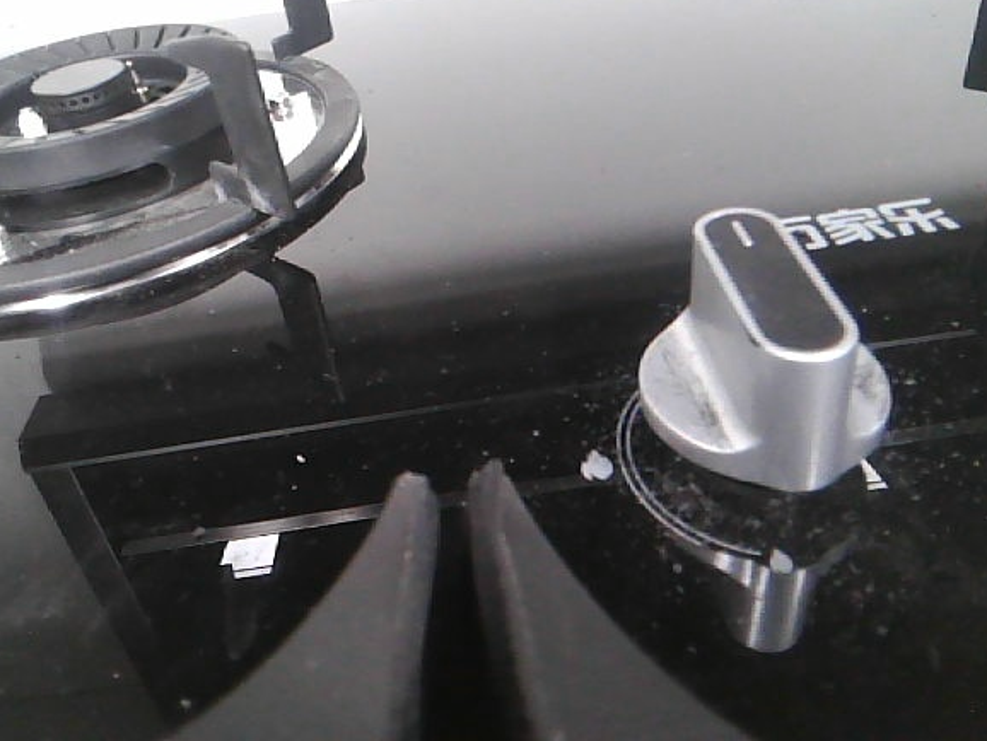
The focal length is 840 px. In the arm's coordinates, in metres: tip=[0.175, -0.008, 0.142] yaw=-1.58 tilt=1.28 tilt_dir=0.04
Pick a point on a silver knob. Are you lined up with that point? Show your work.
Silver knob: pixel (769, 349)
Going straight down, the gripper lands at: (474, 681)
Error right in the image ≈ 0.055 m
Error up in the image ≈ 0.037 m
Image right, in the arm's axes = (cos(yaw), sin(yaw)) = (cos(-1.58), sin(-1.58)) = (-0.009, -1.000)
Image up, in the arm's axes = (-sin(yaw), cos(yaw)) = (1.000, -0.009)
Move = error right × image right + error up × image up = 0.055 × (-0.009, -1.000) + 0.037 × (1.000, -0.009) = (0.037, -0.055) m
Goal = tip + move = (0.175, -0.008) + (0.037, -0.055) = (0.212, -0.063) m
Distance to move = √(0.037² + (-0.055)²) = 0.066 m
Lined up (within 0.02 m)? 0.066 ≥ 0.02, so no
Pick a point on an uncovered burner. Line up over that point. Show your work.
Uncovered burner: pixel (94, 142)
Going straight down, the gripper lands at: (474, 681)
Error right in the image ≈ -0.116 m
Error up in the image ≈ 0.172 m
Image right, in the arm's axes = (cos(yaw), sin(yaw)) = (cos(-1.58), sin(-1.58)) = (-0.009, -1.000)
Image up, in the arm's axes = (-sin(yaw), cos(yaw)) = (1.000, -0.009)
Move = error right × image right + error up × image up = -0.116 × (-0.009, -1.000) + 0.172 × (1.000, -0.009) = (0.173, 0.114) m
Goal = tip + move = (0.175, -0.008) + (0.173, 0.114) = (0.348, 0.106) m
Distance to move = √(0.173² + 0.114²) = 0.207 m
Lined up before the move (within 0.02 m)? 0.207 ≥ 0.02, so no
